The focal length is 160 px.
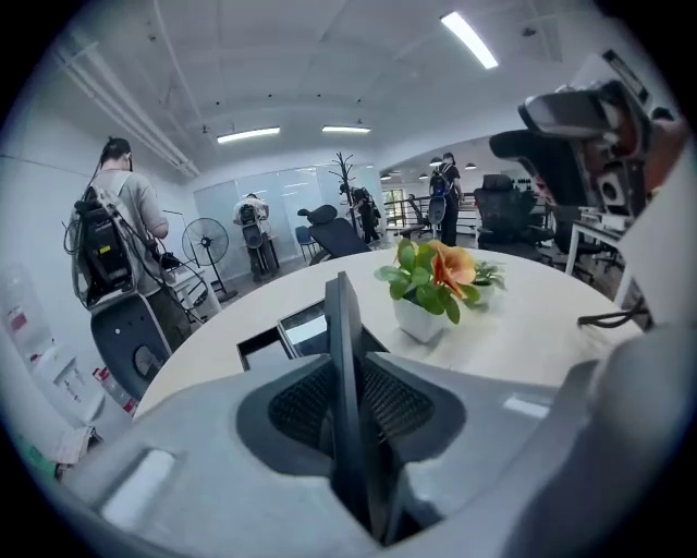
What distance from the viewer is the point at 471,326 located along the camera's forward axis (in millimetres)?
228

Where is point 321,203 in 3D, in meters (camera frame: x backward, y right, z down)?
(-4.473, -0.760, -2.074)

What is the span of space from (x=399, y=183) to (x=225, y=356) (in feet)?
20.940

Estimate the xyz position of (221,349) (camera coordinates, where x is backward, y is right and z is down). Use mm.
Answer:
(-273, -261, 153)

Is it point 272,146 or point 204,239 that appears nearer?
point 204,239

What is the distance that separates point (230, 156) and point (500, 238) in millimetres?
5396

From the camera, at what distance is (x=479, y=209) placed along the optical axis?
4.468ft

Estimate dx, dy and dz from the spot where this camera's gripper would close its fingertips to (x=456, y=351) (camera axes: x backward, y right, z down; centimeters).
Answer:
(-8.5, 14.5, 5.4)

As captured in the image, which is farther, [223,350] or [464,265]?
[223,350]

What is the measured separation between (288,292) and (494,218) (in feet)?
6.326

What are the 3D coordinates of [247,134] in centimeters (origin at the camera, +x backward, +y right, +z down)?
(-223.8, -189.2, -265.5)

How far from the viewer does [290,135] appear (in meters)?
3.515

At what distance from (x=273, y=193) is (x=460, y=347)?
471.8 cm

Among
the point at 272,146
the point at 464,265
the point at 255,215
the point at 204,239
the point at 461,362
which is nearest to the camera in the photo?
the point at 464,265

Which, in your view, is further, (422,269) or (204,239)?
(204,239)

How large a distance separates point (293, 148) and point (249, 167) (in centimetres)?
126.7

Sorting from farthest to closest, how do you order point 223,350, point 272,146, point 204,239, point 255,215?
point 272,146
point 255,215
point 204,239
point 223,350

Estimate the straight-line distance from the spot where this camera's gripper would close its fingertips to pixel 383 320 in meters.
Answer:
0.194

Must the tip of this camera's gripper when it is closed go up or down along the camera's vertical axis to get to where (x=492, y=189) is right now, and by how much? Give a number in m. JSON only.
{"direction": "up", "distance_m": 0.918}

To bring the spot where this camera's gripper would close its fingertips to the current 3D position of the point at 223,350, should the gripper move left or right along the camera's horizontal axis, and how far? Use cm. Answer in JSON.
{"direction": "left", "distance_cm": 26.1}

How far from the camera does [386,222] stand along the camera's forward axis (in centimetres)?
559.6

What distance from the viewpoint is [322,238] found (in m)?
0.958

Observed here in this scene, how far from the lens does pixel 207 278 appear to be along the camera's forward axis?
137.9cm

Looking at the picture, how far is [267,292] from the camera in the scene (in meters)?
0.507

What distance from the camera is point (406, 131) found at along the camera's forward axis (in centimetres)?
356.9

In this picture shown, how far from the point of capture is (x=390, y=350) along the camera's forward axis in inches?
8.92

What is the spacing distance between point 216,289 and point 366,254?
3.539 m
